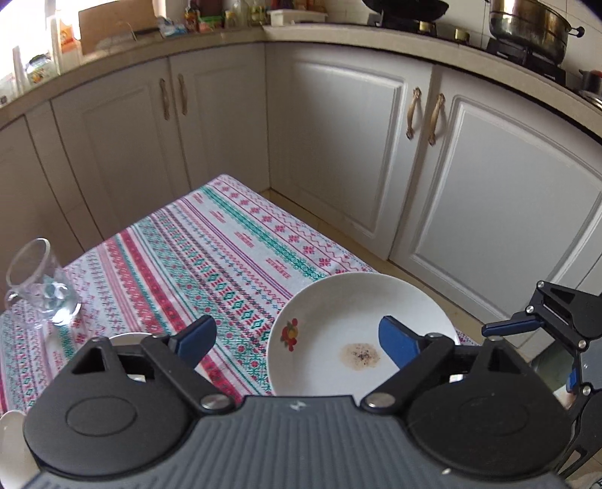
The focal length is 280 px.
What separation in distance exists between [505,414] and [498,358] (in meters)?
0.035

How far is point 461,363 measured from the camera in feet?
0.272

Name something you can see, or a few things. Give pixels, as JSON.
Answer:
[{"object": "clear glass", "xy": [41, 286]}]

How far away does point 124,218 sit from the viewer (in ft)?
2.727

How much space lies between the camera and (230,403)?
0.058 metres

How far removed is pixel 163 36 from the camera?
2.705 feet

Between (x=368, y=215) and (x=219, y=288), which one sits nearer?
(x=219, y=288)

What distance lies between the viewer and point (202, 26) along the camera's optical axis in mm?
855

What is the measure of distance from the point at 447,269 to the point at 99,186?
44.57 inches

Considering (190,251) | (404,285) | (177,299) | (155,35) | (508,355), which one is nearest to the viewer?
(508,355)

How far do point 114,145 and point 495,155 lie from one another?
3.419ft

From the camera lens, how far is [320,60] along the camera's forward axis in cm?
71.1

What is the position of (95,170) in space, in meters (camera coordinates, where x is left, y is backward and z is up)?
(0.621, -0.668, 0.252)

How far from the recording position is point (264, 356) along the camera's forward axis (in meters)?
0.267

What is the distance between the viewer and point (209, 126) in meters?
0.884

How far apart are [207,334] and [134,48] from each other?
0.809 m

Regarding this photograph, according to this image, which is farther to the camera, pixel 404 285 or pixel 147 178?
pixel 147 178

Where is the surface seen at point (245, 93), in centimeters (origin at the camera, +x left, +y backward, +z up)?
(19.3, -90.0, 58.9)
